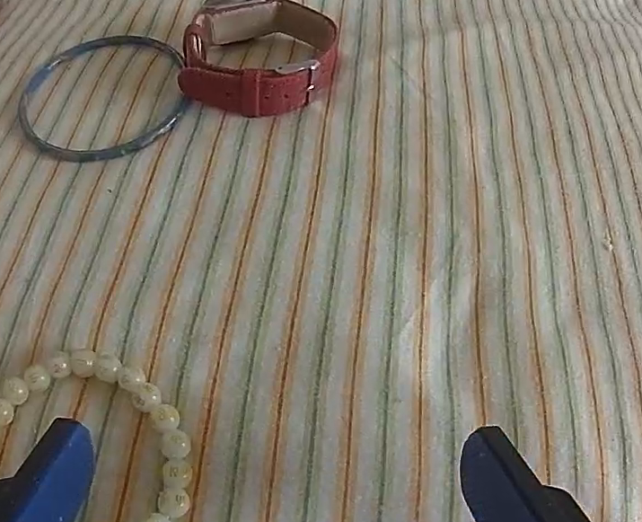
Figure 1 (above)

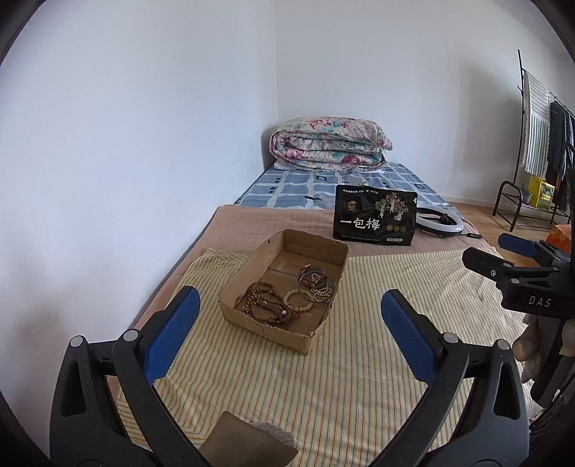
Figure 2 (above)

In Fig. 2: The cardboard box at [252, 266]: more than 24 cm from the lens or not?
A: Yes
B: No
A: Yes
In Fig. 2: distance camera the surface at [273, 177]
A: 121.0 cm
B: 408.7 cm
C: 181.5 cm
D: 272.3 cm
A: 121.0 cm
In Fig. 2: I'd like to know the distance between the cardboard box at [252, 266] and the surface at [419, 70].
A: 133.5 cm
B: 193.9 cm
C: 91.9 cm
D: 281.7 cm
B: 193.9 cm
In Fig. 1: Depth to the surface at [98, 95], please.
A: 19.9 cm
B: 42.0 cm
A: 19.9 cm
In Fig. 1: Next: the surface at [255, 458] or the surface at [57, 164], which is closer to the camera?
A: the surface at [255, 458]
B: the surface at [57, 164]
A: the surface at [255, 458]
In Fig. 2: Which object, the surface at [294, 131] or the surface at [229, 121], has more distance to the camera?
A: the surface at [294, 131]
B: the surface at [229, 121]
A: the surface at [294, 131]
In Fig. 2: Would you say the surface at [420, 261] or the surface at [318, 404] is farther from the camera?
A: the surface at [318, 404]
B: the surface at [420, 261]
B: the surface at [420, 261]
